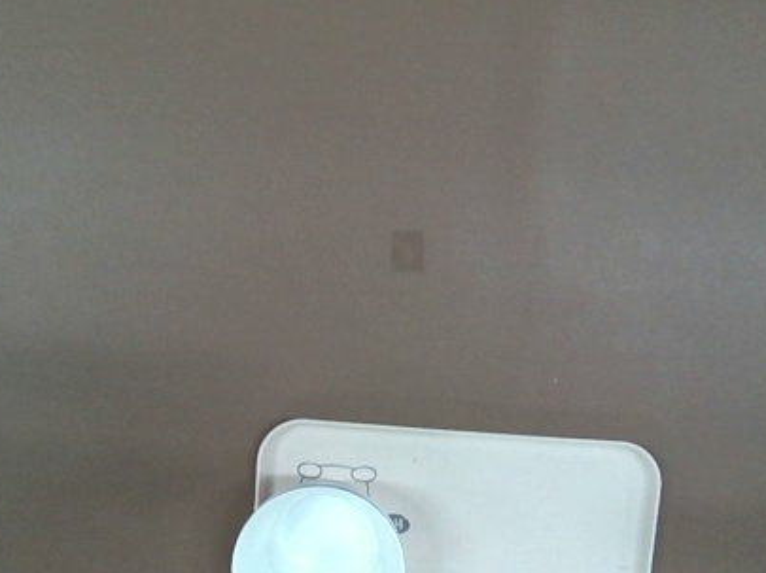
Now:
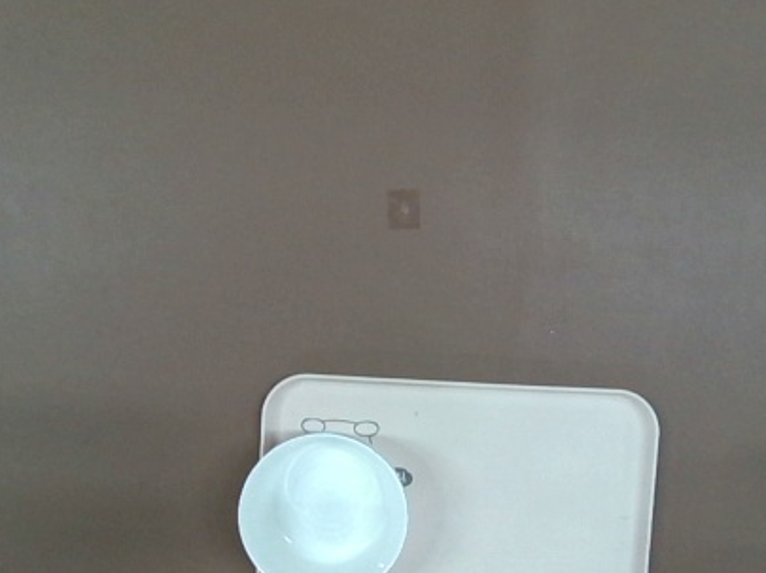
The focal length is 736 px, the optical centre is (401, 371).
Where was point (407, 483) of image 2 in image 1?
[404, 529]
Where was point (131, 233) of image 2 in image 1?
[125, 270]
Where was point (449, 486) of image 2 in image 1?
[446, 534]
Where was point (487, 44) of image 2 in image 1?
[498, 83]
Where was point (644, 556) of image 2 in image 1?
out of view
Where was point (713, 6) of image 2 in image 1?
[733, 50]
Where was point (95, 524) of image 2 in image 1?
[85, 565]
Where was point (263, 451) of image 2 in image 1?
[258, 496]
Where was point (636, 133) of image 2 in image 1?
[648, 179]
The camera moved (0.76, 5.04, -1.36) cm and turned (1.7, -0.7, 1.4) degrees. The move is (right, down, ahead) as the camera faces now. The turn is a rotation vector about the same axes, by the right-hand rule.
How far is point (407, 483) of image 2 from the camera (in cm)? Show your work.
Same point in image 1: (404, 529)
Lens distortion: small
Without the rotation = (404, 529) rotated by (-1.7, 0.7, -1.4) degrees = (417, 552)
Parallax in y = 552 - 483 = 69 px
Pixels from centre = 552 - 371 = 181 px
Depth = (focal length × move down - pixels from centre × move ahead) / parallax = (736 × 5.04 - 181 × (-1.36)) / 69 = (3709.44 - (-246.16)) / 69 = 3955.6 / 69 = 57.3 cm
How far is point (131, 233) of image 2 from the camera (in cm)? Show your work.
Same point in image 1: (125, 270)
Lens distortion: small
Without the rotation = (125, 270) rotated by (-1.7, 0.7, -1.4) degrees = (134, 299)
Parallax in y = 299 - 233 = 66 px
Pixels from centre = 299 - 371 = -72 px
Depth = (focal length × move down - pixels from centre × move ahead) / parallax = (736 × 5.04 - (-72) × (-1.36)) / 66 = (3709.44 - 97.92) / 66 = 3611.52 / 66 = 54.7 cm
